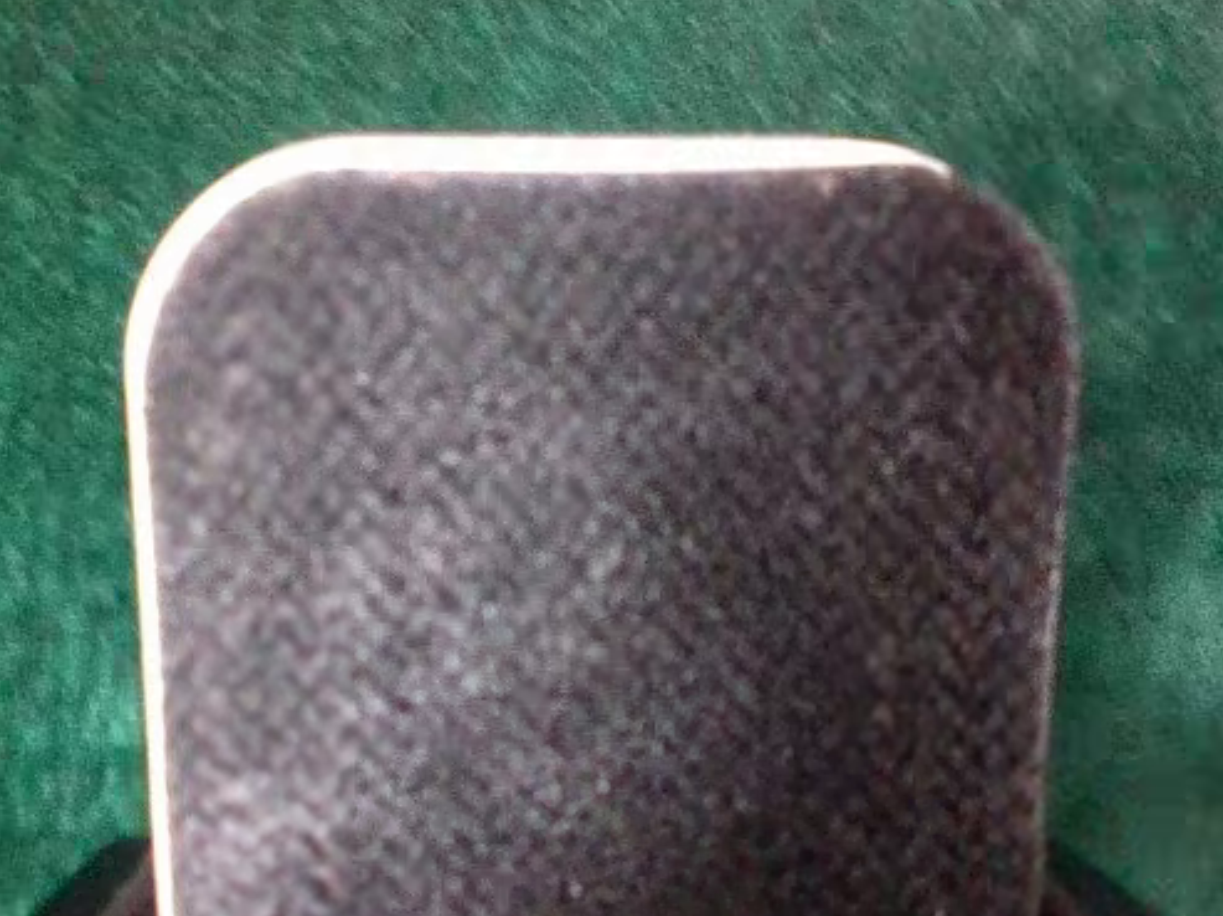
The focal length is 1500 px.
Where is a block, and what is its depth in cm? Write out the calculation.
Location: (611, 664)
Opposite edges: (145, 645), (1053, 645)
Apparent size = 1053 - 145 = 908 px
Real size ≈ 5.3 cm
Depth = focal length · real size / apparent size = 1500 · 5.3 / 908 = 8.8 cm
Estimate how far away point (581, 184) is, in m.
0.083
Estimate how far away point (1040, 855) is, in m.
0.093
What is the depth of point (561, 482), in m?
0.085
